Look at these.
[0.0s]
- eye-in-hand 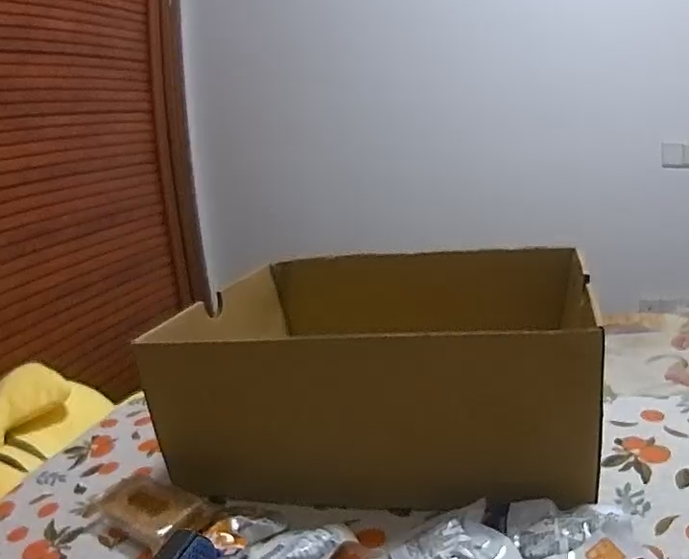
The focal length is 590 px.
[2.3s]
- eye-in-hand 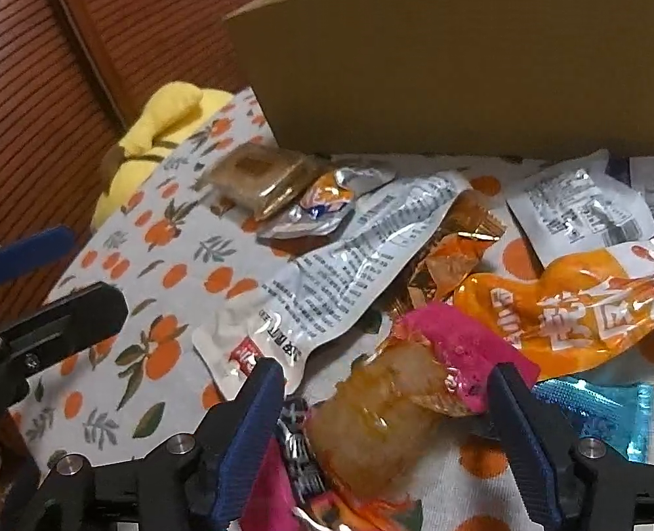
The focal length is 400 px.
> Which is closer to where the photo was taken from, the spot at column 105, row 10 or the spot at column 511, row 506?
the spot at column 511, row 506
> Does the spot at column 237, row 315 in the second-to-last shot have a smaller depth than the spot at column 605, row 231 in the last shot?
no
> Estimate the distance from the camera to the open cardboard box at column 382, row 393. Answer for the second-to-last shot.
0.337 m
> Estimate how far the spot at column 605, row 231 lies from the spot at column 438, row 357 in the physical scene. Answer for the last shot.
0.103 m
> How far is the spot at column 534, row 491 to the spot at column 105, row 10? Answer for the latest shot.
0.962 m
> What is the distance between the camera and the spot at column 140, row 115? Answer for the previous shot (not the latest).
1.309 m
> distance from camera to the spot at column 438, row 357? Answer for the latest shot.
0.128 m
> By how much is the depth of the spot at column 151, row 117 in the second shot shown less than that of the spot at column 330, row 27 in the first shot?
1.549 m
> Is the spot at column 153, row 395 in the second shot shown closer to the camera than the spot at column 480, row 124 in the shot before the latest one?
yes
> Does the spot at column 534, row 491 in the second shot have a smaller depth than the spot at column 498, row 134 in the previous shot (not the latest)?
yes
